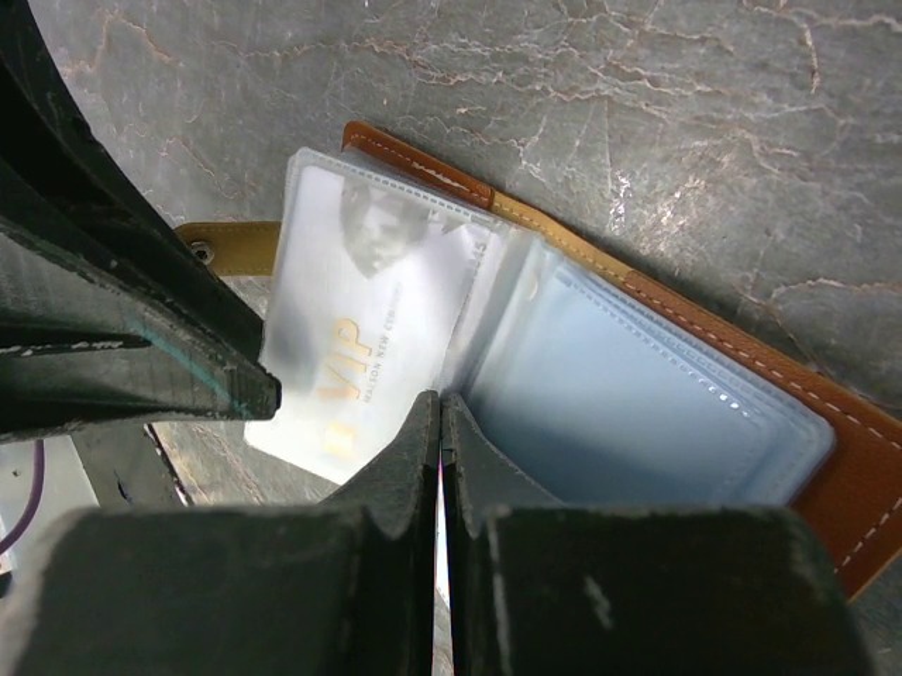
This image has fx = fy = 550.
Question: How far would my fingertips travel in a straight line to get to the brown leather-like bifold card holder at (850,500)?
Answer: 4 in

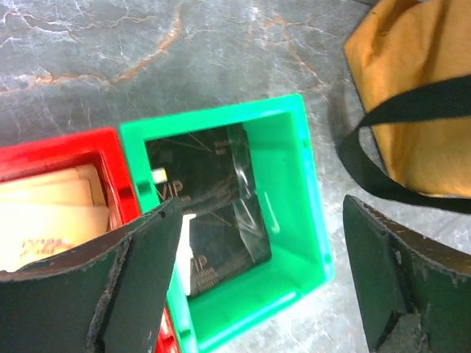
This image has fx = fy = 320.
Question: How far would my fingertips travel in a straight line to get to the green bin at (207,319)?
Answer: 6 in

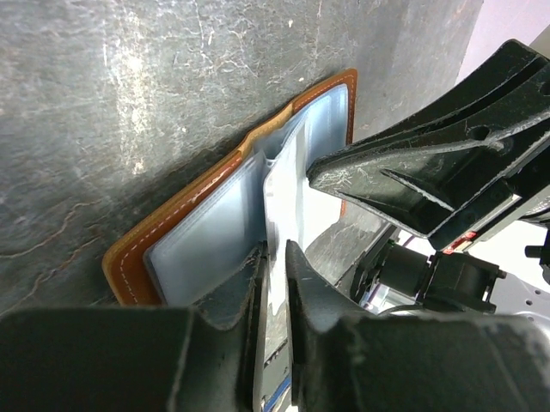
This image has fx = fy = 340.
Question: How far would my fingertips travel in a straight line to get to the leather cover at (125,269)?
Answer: 3 in

